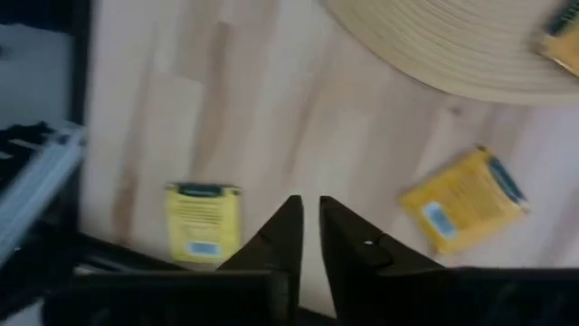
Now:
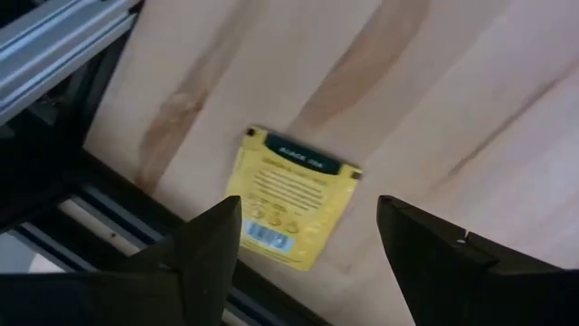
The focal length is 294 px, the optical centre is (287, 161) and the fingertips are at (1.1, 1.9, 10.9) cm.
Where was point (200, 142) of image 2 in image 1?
[144, 204]
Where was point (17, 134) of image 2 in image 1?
[41, 237]
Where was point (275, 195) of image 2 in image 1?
[196, 220]
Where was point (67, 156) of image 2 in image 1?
[70, 239]
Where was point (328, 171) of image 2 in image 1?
[218, 195]
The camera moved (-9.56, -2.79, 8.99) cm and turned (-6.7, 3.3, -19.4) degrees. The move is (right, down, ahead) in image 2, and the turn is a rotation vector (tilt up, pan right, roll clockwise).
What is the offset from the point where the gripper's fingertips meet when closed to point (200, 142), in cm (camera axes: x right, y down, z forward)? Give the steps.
Same point in image 1: (144, 204)
Lens distortion: small
With the camera's turn undone = (144, 204) rotated by (6.7, -3.3, 19.4) degrees = (122, 117)
Disparity in x = 122 - 200 = -78 px
Pixels from centre = 122 - 287 = -165 px
Depth = (focal length * move right - pixels from centre * move ahead) / disparity = (294 * (-9.56) - (-165) * 8.99) / (-78) = (-2810.64 - (-1483.35)) / (-78) = -1327.29 / (-78) = 17.0 cm
Right of the camera = (x - centre x) * depth / focal length = (200 - 287) * 17.0 / 294 = -5.0 cm
Down from the camera = (y - centre y) * depth / focal length = (142 - 161) * 17.0 / 294 = -1.1 cm
From the fingertips = (right, down, depth) - fingertips = (-5.0, -1.1, 17.0) - (1.1, 1.9, 10.9) = (-6.1, -3.0, 6.1) cm
Between the fingers? no
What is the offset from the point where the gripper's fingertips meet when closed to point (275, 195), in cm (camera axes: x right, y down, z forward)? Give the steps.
Same point in image 1: (196, 220)
Lens distortion: small
With the camera's turn undone = (196, 220) rotated by (6.7, -3.3, 19.4) degrees = (169, 150)
Disparity in x = 169 - 275 = -106 px
Pixels from centre = 169 - 287 = -118 px
Depth = (focal length * move right - pixels from centre * move ahead) / disparity = (294 * (-9.56) - (-118) * 8.99) / (-106) = (-2810.64 - (-1060.82)) / (-106) = -1749.82 / (-106) = 16.5 cm
Right of the camera = (x - centre x) * depth / focal length = (275 - 287) * 16.5 / 294 = -0.7 cm
Down from the camera = (y - centre y) * depth / focal length = (195 - 161) * 16.5 / 294 = 1.9 cm
From the fingertips = (right, down, depth) - fingertips = (-0.7, 1.9, 16.5) - (1.1, 1.9, 10.9) = (-1.8, 0.0, 5.6) cm
Between the fingers? no
